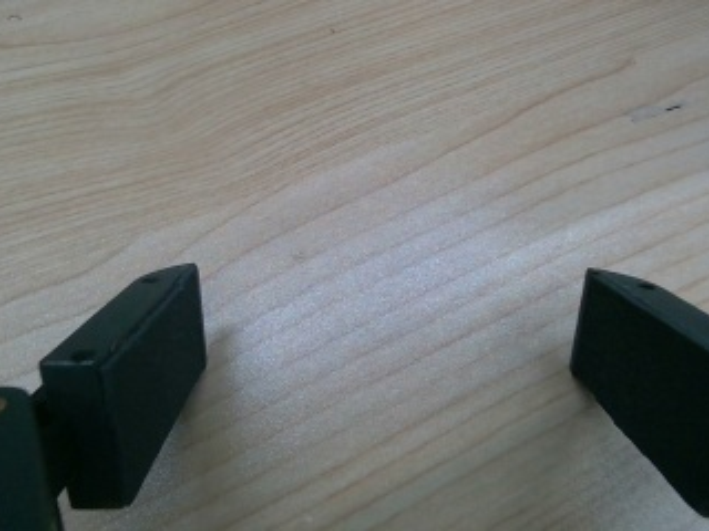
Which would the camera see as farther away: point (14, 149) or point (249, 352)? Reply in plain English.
Of point (14, 149) and point (249, 352), the one farther from the camera is point (14, 149).
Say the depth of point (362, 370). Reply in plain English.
The scene depth at point (362, 370) is 10 cm.
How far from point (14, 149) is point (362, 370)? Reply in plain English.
Point (362, 370) and point (14, 149) are 11 cm apart.
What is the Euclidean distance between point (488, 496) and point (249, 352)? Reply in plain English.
The straight-line distance between point (488, 496) and point (249, 352) is 6 cm.
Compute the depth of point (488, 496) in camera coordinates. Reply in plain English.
By my estimate, point (488, 496) is 9 cm from the camera.
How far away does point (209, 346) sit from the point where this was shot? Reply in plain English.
The distance between the lens and point (209, 346) is 11 cm.
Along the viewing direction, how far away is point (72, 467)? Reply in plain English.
The camera is separated from point (72, 467) by 6 cm.
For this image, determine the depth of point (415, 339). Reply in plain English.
Relative to the camera, point (415, 339) sits at a depth of 11 cm.
